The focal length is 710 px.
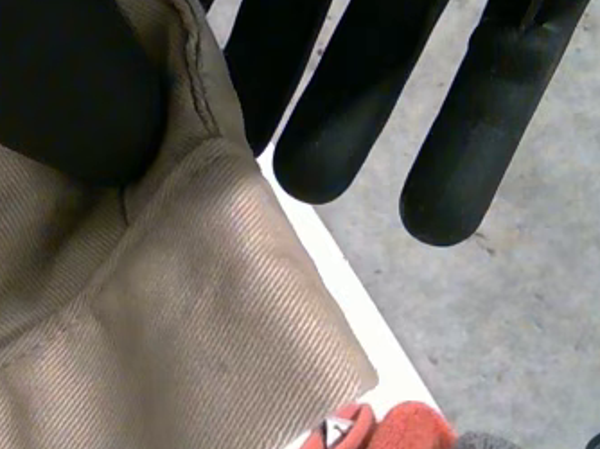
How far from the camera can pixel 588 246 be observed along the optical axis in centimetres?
59.5

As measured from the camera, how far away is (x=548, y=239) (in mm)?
601

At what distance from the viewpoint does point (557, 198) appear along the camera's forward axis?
592 millimetres

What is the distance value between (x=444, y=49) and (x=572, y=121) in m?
0.114

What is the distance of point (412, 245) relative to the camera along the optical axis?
625mm

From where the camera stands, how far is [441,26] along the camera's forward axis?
580 mm

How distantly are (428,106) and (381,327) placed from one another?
193mm

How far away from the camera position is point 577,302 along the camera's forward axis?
60.8 cm

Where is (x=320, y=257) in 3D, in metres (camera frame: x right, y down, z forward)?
(0.016, 0.027, 0.590)

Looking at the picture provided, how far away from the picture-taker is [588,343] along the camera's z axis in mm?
613

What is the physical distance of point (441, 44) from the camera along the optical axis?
1.912ft

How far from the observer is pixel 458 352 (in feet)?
2.096

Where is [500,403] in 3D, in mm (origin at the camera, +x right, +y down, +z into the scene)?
(174, 157, 641)

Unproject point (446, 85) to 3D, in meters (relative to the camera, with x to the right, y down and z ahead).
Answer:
(0.117, -0.113, 0.589)
